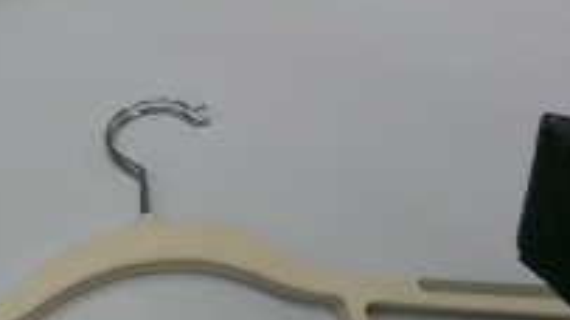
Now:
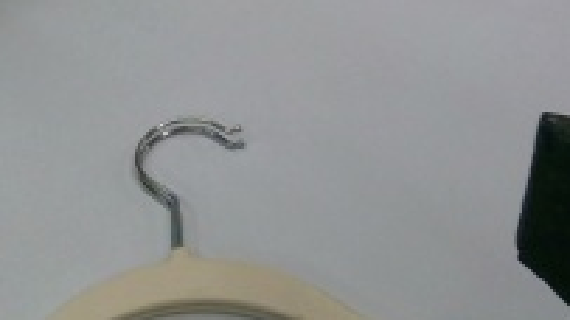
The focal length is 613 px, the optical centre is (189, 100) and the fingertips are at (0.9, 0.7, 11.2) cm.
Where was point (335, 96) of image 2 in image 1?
[297, 77]
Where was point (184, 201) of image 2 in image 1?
[152, 173]
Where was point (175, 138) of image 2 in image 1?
[144, 118]
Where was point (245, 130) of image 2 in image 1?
[211, 108]
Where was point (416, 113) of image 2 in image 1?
[376, 92]
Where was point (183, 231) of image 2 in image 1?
[151, 200]
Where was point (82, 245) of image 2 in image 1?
[56, 215]
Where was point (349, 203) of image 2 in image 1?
[308, 171]
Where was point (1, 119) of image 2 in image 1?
out of view
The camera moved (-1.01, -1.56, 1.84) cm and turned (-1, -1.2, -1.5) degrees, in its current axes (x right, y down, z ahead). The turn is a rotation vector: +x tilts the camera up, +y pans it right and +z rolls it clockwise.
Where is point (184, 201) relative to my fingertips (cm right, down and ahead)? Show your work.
In image 1: (152, 173)
Lens distortion: small
Corrected for the turn = (152, 173) rotated by (1, 1.2, 1.5) degrees = (163, 161)
Shift in y = 161 - 201 = -40 px
Pixels from centre = 161 - 100 = 61 px
Depth = (focal length · move down - pixels from centre · move ahead) / shift = (613 · (-1.56) - 61 · 1.84) / (-40) = (-956.28 - 112.24) / (-40) = -1068.52 / (-40) = 26.7 cm
Right of the camera = (x - centre x) · depth / focal length = (184 - 189) · 26.7 / 613 = -0.2 cm
Down from the camera = (y - centre y) · depth / focal length = (201 - 100) · 26.7 / 613 = 4.4 cm
Offset = (right, down, depth) - fingertips = (-0.2, 4.4, 26.7) - (0.9, 0.7, 11.2) = (-1.1, 3.7, 15.5) cm
Would the fingertips close on that exact spot? no
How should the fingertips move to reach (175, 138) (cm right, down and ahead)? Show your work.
In image 1: (144, 118)
Lens distortion: small
Corrected for the turn = (144, 118) rotated by (1, 1.2, 1.5) degrees = (157, 106)
Shift in y = 106 - 138 = -32 px
Pixels from centre = 106 - 100 = 6 px
Depth = (focal length · move down - pixels from centre · move ahead) / shift = (613 · (-1.56) - 6 · 1.84) / (-32) = (-956.28 - 11.04) / (-32) = -967.32 / (-32) = 30.2 cm
Right of the camera = (x - centre x) · depth / focal length = (175 - 189) · 30.2 / 613 = -0.7 cm
Down from the camera = (y - centre y) · depth / focal length = (138 - 100) · 30.2 / 613 = 1.9 cm
Offset = (right, down, depth) - fingertips = (-0.7, 1.9, 30.2) - (0.9, 0.7, 11.2) = (-1.6, 1.2, 19.0) cm
Would the fingertips close on that exact spot? no
